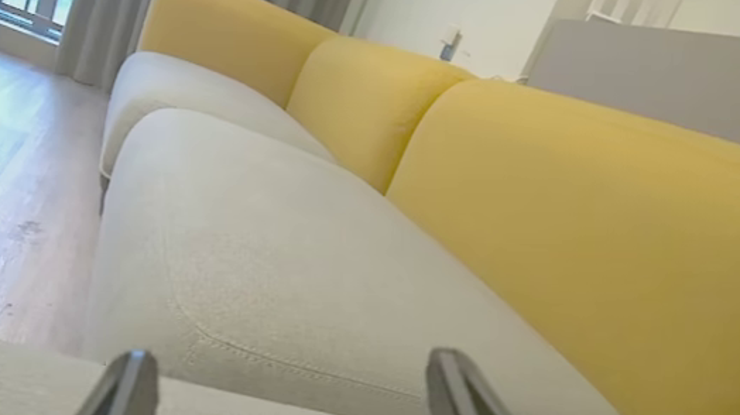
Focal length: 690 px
Q: Compute the depth of the spot at pixel x=48, y=109 in camera coordinates. Use m. Round it. Tell me briefly.
A: Estimated at 2.6 m.
Q: does the camera sit more than 4.7 m from the spot at pixel x=305, y=31
A: No.
Q: From the camera, how far is the spot at pixel x=62, y=134, in m? Round it. Tell me briefly.
A: It's roughly 2.3 m from the lens.
Q: camera-to-spot at pixel x=438, y=307 minus camera-to-spot at pixel x=355, y=309, in m? Round it. Tell me briefly.
A: The spot at pixel x=438, y=307 sits 0.1 m further back.
